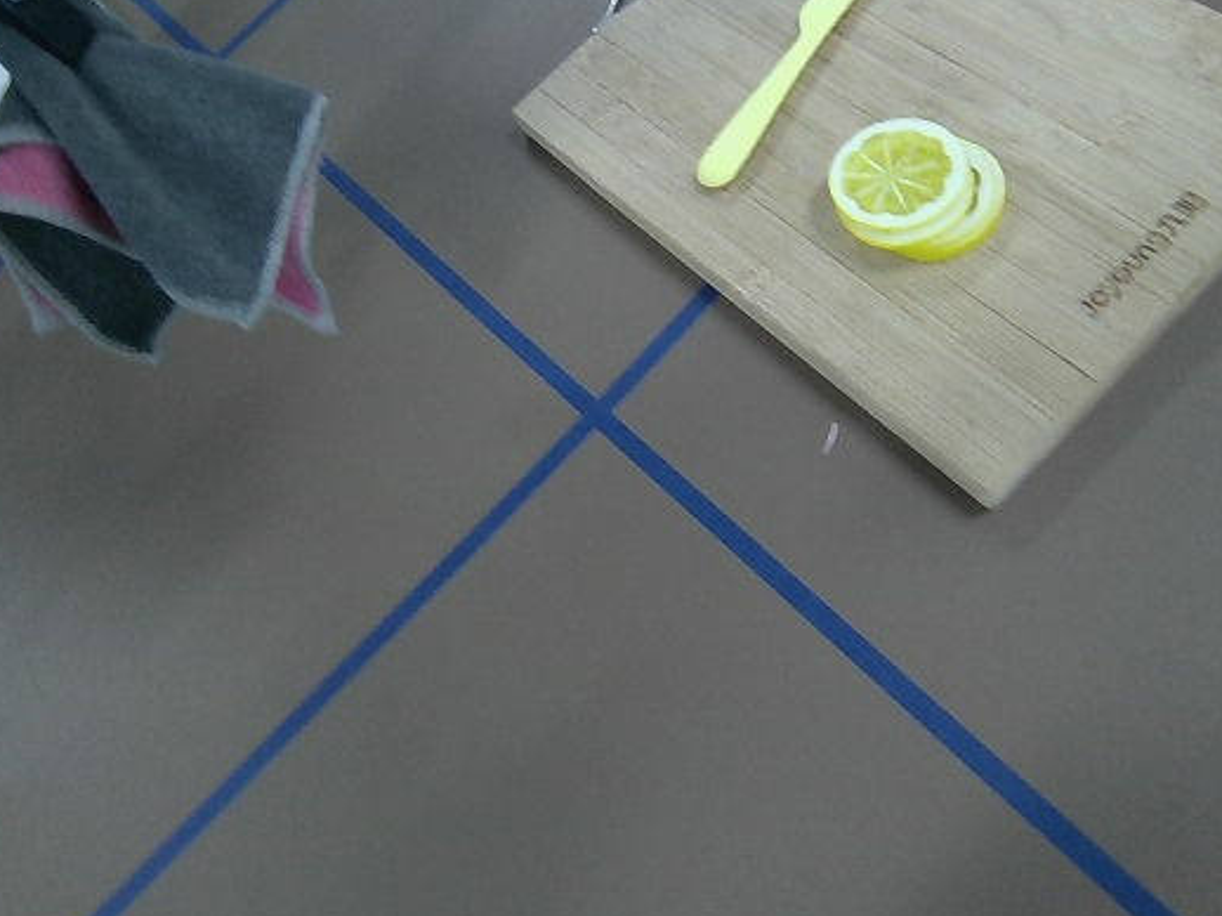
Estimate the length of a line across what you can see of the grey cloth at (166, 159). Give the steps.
Physical span: about 12.2 cm
Edge pixels: (13, 85), (291, 220)
Span in pixels = sqrt((291 - 13)^2 + (220 - 85)^2) = 309 px
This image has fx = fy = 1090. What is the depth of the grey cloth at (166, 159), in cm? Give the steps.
Distance from the camera = focal length * physical span / span in pixels = 1090 * 12.2 / 309 = 43.0 cm
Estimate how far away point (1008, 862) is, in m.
0.381
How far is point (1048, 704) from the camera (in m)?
0.399
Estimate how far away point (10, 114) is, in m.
0.427
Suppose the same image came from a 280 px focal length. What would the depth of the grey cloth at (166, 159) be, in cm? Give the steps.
Distance from the camera = focal length * physical span / span in pixels = 280 * 12.2 / 309 = 11.1 cm
